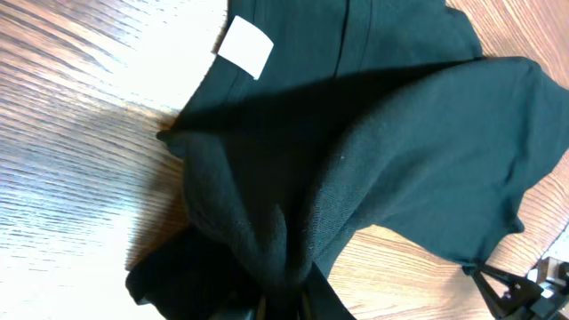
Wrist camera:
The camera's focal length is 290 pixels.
Which is it in the photo: is the white label up or down from the black fabric at (x=441, y=125)?
(a) down (b) up
b
Taking the white label as reference, does the black fabric at (x=441, y=125) lie to the right or left of it in the picture?
(a) left (b) right
b
Is the white label narrower than 5 centimetres or not?
(a) No (b) Yes
b
Relative to the camera, is the black fabric at (x=441, y=125) closer or farther than the white label?
(a) farther (b) closer
a
